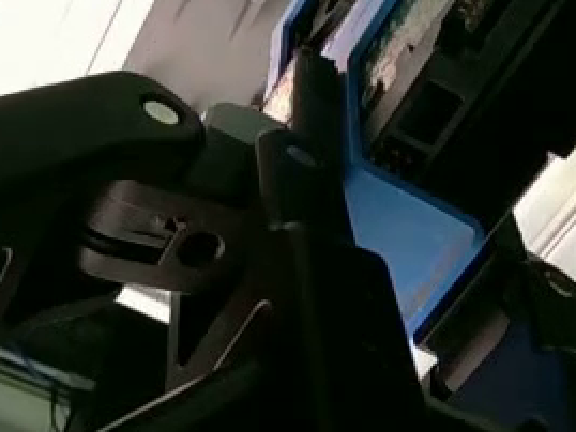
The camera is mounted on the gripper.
How far away from the viewer does the point at (69,50) sit?
=> 478 millimetres
Check if the point at (525,28) is closer to camera than the point at (191,390). (Y/N)
=> N
Compute the norm of the vector from the point at (328,159) to the point at (187,356).
=> 34 millimetres
